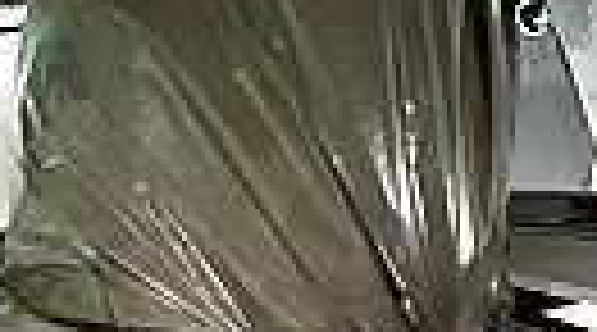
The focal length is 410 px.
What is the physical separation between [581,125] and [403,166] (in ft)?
1.893

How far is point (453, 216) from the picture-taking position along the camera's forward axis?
0.433ft

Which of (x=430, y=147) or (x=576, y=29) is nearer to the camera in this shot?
(x=430, y=147)

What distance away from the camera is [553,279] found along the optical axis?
0.197 meters

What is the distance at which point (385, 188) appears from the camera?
13.3cm

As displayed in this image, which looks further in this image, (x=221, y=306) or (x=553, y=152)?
(x=553, y=152)

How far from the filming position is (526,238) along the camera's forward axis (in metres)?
0.224

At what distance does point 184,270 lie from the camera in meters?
0.155

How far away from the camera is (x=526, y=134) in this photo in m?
0.562

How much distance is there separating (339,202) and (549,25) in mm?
600

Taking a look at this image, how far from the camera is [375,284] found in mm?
132

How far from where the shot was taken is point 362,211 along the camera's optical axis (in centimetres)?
13.3

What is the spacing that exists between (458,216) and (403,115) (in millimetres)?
37

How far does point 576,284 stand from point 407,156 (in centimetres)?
14.2

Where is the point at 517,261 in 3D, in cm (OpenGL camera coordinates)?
(11.8, -5.2, -21.9)

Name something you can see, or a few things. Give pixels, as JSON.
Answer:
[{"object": "trash bag", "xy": [266, 161]}]

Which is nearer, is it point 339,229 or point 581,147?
point 339,229

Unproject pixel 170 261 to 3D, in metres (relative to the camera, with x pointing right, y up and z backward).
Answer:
(-0.048, -0.036, -0.157)
